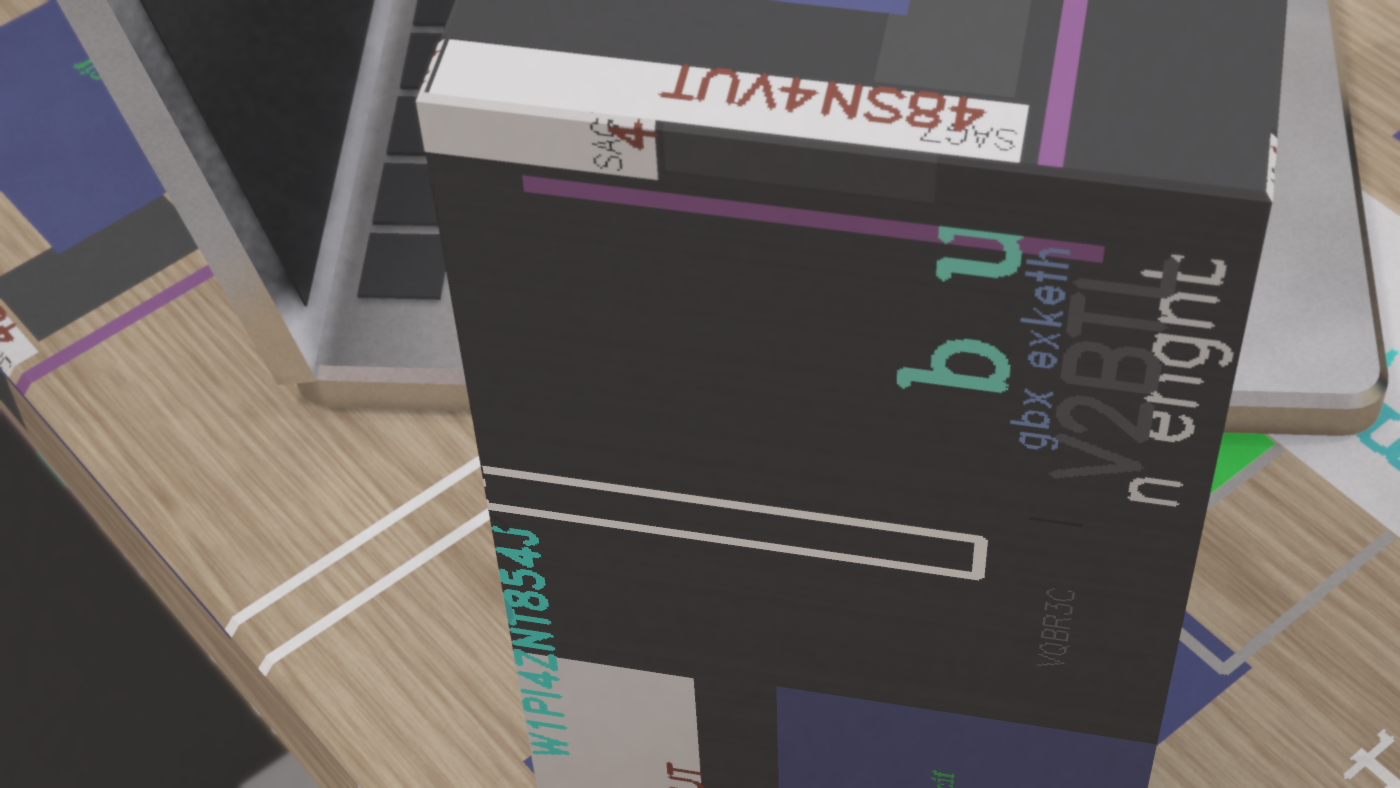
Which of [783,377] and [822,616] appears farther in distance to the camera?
[822,616]

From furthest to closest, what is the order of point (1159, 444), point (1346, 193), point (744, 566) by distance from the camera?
point (1346, 193)
point (744, 566)
point (1159, 444)

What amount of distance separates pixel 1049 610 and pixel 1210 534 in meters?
0.112

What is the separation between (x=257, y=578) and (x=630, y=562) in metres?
0.117

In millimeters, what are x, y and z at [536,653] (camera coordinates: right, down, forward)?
(-25, 39, 369)

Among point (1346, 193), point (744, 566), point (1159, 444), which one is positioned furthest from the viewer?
point (1346, 193)

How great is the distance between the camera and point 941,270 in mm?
284

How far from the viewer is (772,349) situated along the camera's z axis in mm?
301

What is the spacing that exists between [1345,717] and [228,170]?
0.701 ft

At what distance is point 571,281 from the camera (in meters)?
0.299

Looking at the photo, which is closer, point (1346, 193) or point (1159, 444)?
point (1159, 444)

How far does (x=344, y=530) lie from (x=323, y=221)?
0.061 m

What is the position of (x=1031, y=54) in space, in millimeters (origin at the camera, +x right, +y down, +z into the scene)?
(38, -39, 280)

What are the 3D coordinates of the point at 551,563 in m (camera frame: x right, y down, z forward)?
(-0.021, 0.024, 0.349)

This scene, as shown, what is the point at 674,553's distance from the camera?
341 millimetres

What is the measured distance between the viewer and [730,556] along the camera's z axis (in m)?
0.338

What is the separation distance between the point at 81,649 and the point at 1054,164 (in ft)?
3.660

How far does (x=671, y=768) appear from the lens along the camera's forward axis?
1.273 feet

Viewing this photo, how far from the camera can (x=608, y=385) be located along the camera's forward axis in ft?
1.030

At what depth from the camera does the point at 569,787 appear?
0.400 m

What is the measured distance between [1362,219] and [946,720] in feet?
0.536

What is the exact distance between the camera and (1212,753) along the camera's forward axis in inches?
16.06

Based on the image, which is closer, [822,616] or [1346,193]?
[822,616]
